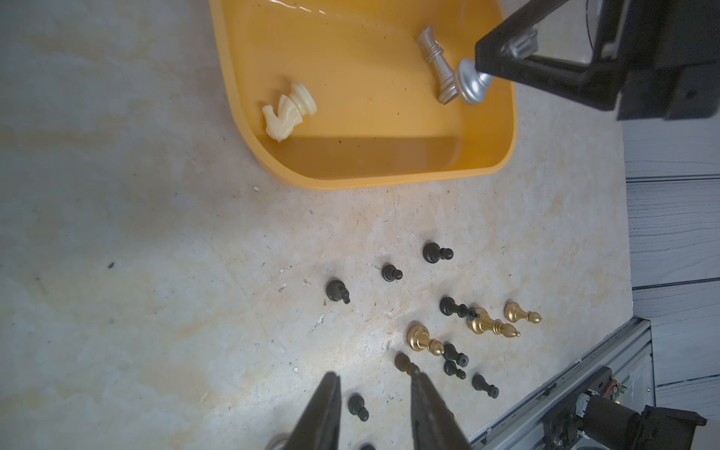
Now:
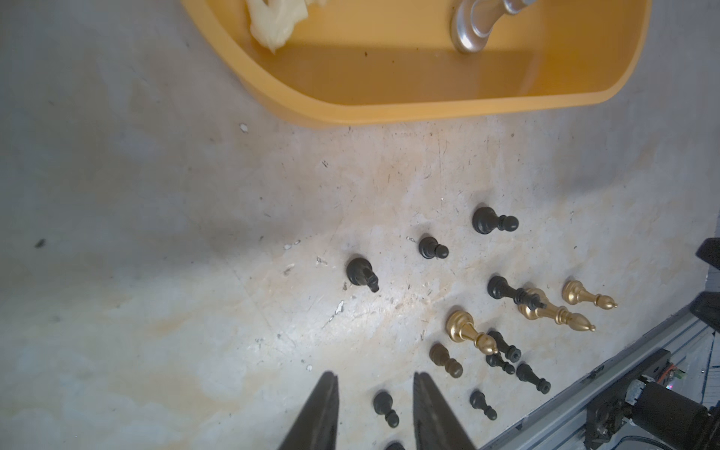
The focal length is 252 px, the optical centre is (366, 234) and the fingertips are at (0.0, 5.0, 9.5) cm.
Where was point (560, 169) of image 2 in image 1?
[488, 215]
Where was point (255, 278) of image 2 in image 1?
[257, 294]
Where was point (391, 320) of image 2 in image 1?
[362, 331]
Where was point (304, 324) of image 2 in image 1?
[292, 332]
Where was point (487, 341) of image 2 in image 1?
[436, 344]
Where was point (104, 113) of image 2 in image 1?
[166, 180]
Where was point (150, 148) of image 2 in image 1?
[193, 202]
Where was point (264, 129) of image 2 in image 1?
[270, 189]
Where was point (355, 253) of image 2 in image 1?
[333, 276]
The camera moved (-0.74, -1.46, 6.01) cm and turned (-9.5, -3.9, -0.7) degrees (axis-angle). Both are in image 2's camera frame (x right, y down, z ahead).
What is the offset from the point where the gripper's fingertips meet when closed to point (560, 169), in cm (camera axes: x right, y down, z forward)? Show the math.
Same point in image 1: (488, 215)
Lens distortion: small
Corrected for the turn = (488, 215) rotated by (9.5, 3.9, 0.7) degrees = (514, 172)
Parallax in x = 514 − 560 = -46 px
Pixels from centre = 514 − 366 = 148 px
Depth = (focal length × move right − pixels from centre × move ahead) ÷ parallax = (252 × (-0.74) − 148 × 6.01) ÷ (-46) = (-186.48 − 889.48) ÷ (-46) = -1075.96 ÷ (-46) = 23.4 cm
Right of the camera ≈ 17.9 cm
Down from the camera ≈ -5.8 cm
From the fingertips = (right, down, depth) − fingertips = (17.9, -5.8, 23.4) − (0.0, 5.0, 9.5) = (17.9, -10.8, 13.9) cm
Between the fingers? no
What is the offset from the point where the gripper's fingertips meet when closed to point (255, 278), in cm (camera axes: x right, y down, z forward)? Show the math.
Same point in image 1: (257, 294)
Lens distortion: small, but non-square pixels can throw off triangulation
Depth ≈ 14.6 cm
Right of the camera ≈ -6.5 cm
Down from the camera ≈ 2.3 cm
From the fingertips = (right, down, depth) − fingertips = (-6.5, 2.3, 14.6) − (0.0, 5.0, 9.5) = (-6.5, -2.7, 5.1) cm
Between the fingers? no
